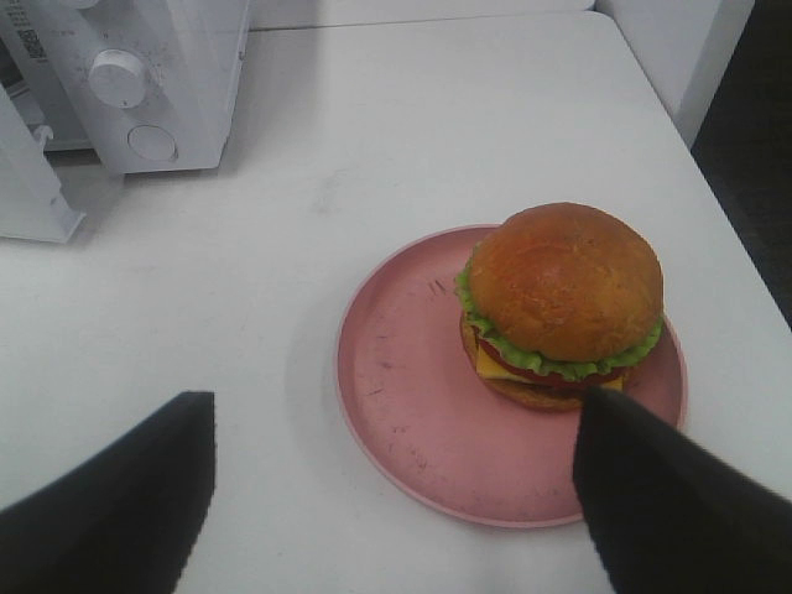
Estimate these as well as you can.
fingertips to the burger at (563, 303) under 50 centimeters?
Yep
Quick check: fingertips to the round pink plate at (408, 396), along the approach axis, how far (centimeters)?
22.7 centimeters
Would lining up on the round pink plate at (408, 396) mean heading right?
Yep
